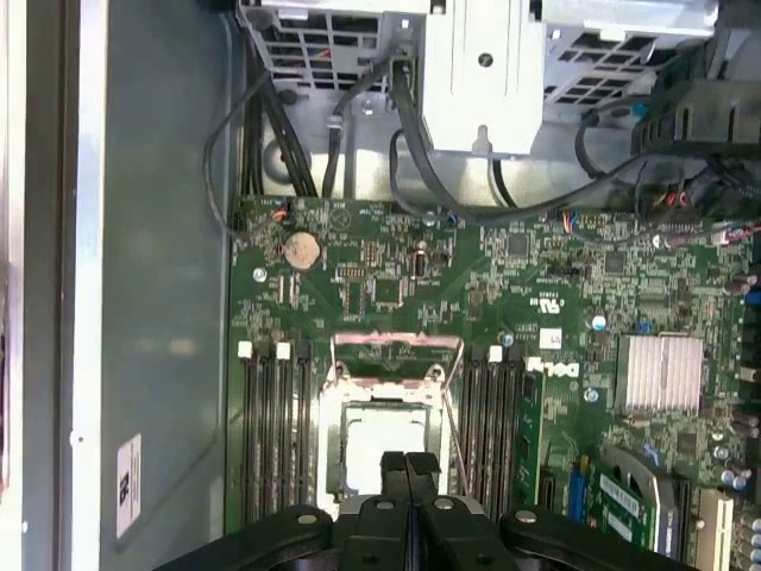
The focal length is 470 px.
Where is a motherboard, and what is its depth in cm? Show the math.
Position in the image: (566, 368)
Edges: (228, 370), (746, 395)
Apparent size = sqrt((746 - 228)**2 + (395 - 370)**2) = 519 px
Actual size ~ 30.9 cm
Distance from the camera = focal length * actual size / apparent size = 470 * 30.9 / 519 = 28.0 cm
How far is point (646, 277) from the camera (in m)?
0.277
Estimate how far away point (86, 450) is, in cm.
11.9
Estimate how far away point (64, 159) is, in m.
0.115
